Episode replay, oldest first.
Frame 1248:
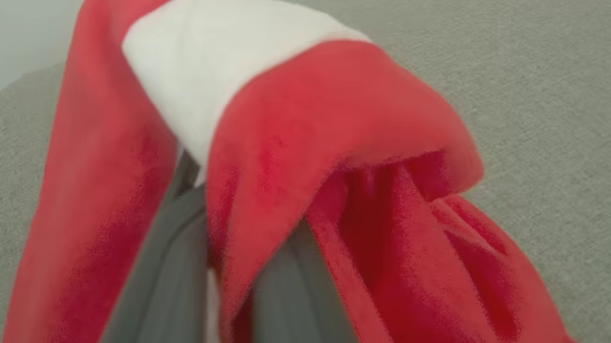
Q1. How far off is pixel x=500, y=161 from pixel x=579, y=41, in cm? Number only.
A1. 14.2

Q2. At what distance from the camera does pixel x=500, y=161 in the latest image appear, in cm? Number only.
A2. 27.5

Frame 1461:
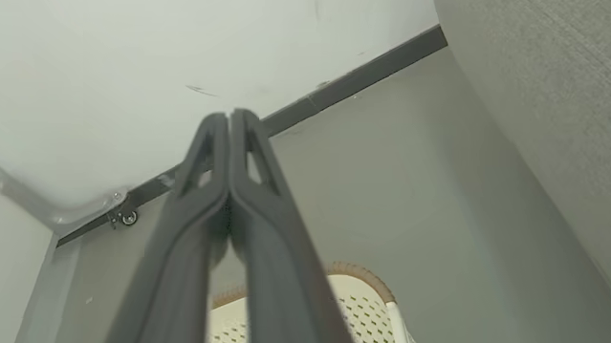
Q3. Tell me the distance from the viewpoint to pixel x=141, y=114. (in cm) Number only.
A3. 89.7

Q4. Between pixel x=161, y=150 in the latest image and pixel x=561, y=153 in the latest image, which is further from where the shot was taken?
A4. pixel x=161, y=150 in the latest image

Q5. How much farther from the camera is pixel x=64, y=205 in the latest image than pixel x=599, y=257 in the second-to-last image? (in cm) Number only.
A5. 80.5

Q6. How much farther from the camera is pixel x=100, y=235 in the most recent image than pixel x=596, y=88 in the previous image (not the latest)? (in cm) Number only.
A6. 76.1

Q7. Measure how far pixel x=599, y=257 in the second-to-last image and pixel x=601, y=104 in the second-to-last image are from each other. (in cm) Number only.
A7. 10.9

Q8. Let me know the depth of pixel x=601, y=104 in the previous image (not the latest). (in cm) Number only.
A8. 30.9

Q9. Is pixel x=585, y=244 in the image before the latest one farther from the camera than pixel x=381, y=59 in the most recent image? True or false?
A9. False.

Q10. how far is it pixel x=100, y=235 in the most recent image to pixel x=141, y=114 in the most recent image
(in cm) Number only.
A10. 36.0

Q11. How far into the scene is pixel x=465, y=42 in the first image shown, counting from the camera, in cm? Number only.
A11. 35.1

